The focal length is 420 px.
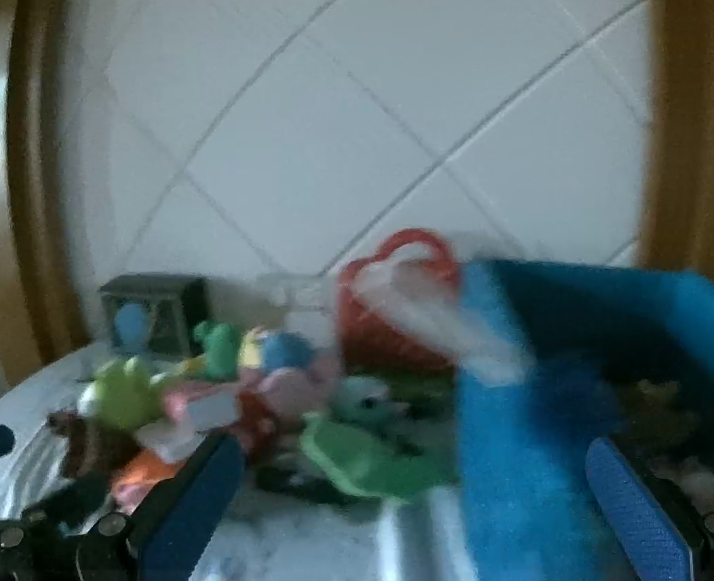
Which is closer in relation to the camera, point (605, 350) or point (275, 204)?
point (605, 350)

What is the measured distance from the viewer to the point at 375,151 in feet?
2.677

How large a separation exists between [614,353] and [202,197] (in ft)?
2.830

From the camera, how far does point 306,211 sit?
0.864 meters

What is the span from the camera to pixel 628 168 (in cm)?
73.3

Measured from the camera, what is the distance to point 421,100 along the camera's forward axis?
0.768 m

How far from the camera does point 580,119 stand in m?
0.723

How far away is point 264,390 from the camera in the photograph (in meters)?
0.609

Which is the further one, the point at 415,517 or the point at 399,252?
the point at 399,252

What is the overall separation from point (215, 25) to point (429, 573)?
100.4cm

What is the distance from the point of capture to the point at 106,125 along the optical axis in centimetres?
76.3

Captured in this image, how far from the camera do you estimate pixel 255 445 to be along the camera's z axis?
57.1 cm

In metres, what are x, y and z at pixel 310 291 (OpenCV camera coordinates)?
(-0.102, 0.002, 0.912)

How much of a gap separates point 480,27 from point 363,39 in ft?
0.768

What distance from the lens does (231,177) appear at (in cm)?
83.2

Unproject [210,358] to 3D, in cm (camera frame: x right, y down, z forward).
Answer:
(-28.8, 12.7, 77.7)

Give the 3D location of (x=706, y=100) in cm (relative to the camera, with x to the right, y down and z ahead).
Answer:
(67.7, -40.1, 55.5)

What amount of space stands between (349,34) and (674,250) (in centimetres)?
80.4

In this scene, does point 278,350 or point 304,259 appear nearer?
point 278,350

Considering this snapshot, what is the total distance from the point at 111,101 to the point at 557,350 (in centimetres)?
103.8

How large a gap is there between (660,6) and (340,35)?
0.658 metres
